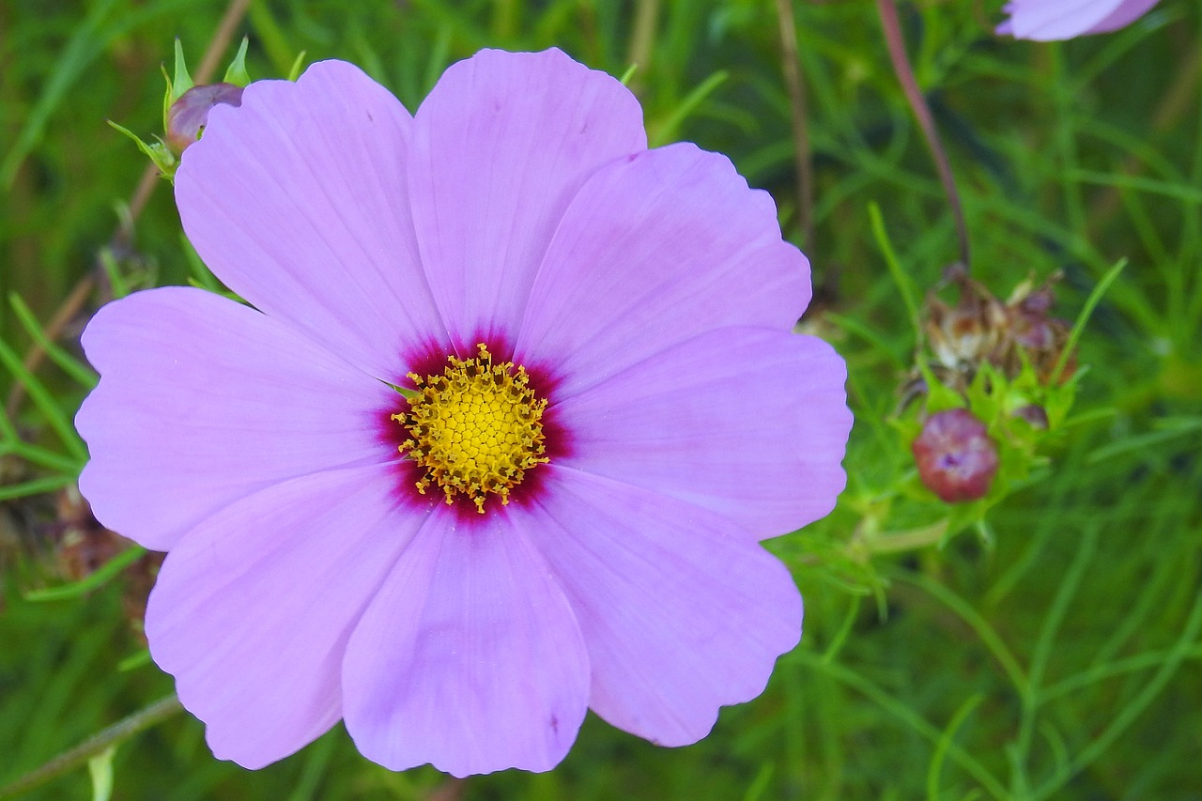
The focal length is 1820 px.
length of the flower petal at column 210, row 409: 2.8 cm
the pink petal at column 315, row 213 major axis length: 2.9 cm
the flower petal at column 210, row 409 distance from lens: 16.0 cm
